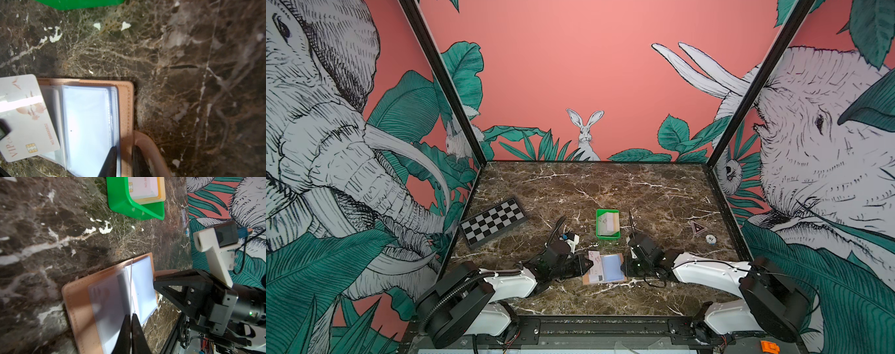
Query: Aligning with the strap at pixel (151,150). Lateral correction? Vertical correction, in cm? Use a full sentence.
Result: For the TCP to aim directly at the strap at pixel (151,150), the required in-plane correction is 2.4 cm right and 0.6 cm up.
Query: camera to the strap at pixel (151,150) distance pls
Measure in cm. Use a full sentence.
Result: Seen from the camera, the strap at pixel (151,150) lies at a depth of 8.9 cm.
